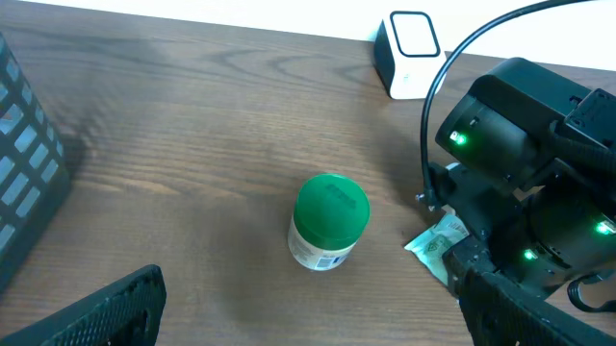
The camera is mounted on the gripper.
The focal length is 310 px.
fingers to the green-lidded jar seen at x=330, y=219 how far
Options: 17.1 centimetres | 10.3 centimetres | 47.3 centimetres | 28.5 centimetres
17.1 centimetres
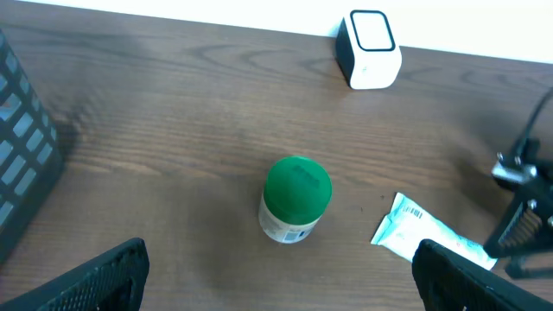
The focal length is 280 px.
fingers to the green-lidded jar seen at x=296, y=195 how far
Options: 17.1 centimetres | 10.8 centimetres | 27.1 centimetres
17.1 centimetres
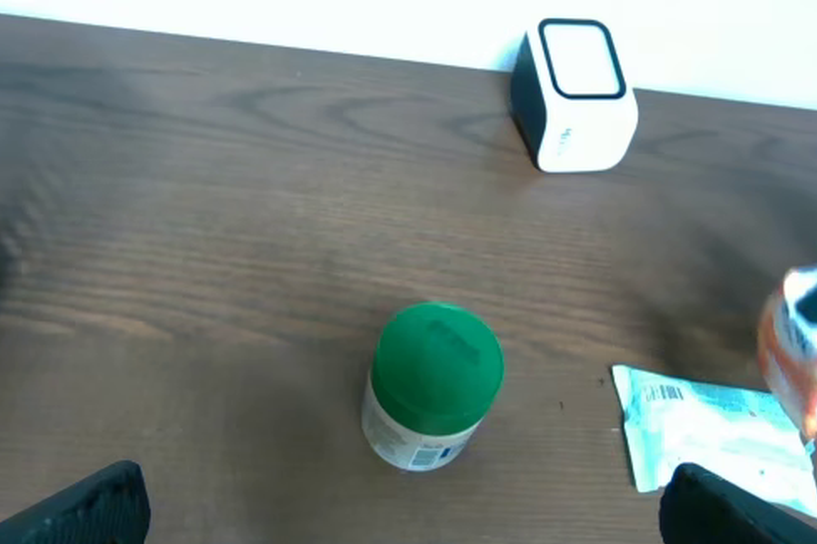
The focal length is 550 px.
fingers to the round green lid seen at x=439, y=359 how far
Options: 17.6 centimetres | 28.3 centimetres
17.6 centimetres
